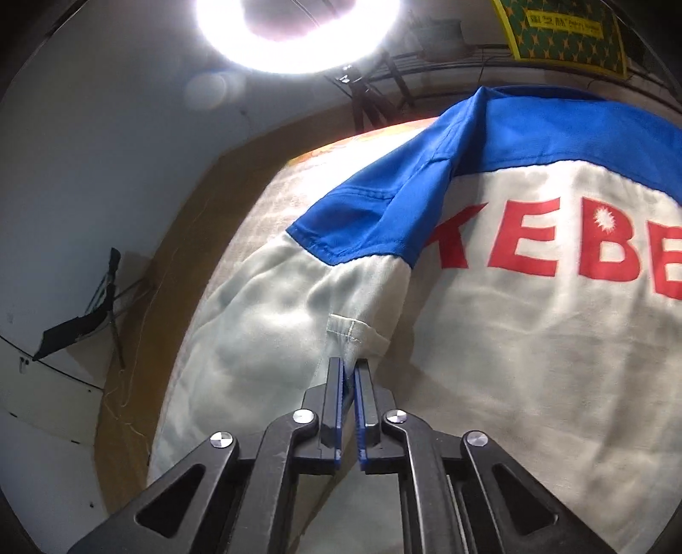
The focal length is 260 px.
1. Estimate how far the surface at 140,337 lies from the jacket at 532,341 in the physical scene.
1860 millimetres.
2. Give me the range from the camera to the surface at 504,296.
115 millimetres.
3. At what distance from the camera does the jacket at 532,341 appear?
99 millimetres.
4. What's the depth of the surface at 260,296 in this frame?
184 millimetres.
5. How far away from the viewer does the surface at 332,99 sit?
1223 millimetres.
